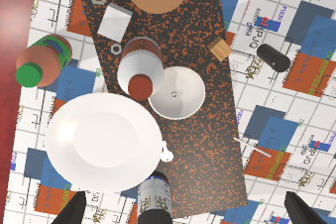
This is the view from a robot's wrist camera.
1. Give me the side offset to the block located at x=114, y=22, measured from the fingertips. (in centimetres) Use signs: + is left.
+8.0
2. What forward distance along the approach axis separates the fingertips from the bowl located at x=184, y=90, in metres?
0.362
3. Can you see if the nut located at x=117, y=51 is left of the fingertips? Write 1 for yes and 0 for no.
1
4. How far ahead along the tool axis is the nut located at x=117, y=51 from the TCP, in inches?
14.1
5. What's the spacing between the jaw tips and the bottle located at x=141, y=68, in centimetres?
25.0
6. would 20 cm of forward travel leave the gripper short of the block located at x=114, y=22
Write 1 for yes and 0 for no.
1
